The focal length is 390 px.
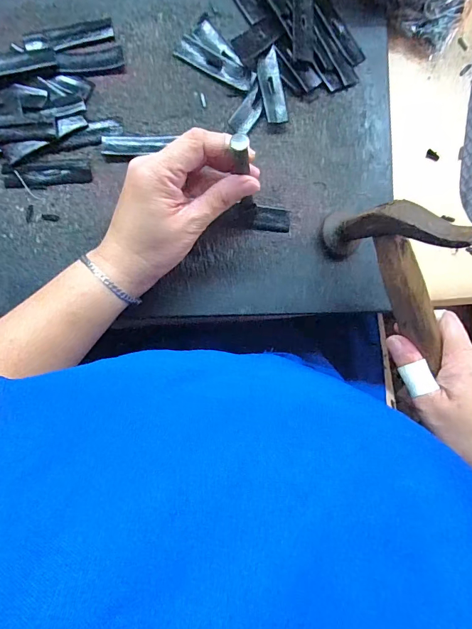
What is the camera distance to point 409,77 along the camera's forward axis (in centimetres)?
39.4

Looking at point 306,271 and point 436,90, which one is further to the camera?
point 436,90

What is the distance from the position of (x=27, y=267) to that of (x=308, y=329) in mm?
279

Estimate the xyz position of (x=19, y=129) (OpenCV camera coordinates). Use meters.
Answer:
(-0.175, -0.150, 0.320)

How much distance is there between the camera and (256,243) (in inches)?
13.50

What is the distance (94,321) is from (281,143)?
0.223 meters

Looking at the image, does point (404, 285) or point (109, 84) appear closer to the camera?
point (404, 285)

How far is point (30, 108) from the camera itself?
32.2cm

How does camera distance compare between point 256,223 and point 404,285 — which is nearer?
point 404,285

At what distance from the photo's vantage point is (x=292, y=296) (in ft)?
1.130

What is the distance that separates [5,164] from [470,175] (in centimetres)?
42.7

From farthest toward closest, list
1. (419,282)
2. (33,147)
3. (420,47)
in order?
(420,47)
(33,147)
(419,282)

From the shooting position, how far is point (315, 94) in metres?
0.353

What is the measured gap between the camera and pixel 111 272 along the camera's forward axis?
277 millimetres

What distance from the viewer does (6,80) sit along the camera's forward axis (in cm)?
32.3

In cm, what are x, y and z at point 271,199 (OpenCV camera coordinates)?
(3.2, -10.1, 34.6)

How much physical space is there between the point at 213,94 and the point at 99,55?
0.334ft

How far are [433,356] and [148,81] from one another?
0.330m

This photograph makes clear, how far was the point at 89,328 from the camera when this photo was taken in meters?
0.288

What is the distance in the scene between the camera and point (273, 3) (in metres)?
0.349

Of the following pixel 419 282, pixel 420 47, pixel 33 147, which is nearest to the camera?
pixel 419 282

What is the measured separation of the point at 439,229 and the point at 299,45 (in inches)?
8.63

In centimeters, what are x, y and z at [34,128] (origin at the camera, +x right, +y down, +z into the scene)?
(-16.4, -15.2, 32.1)
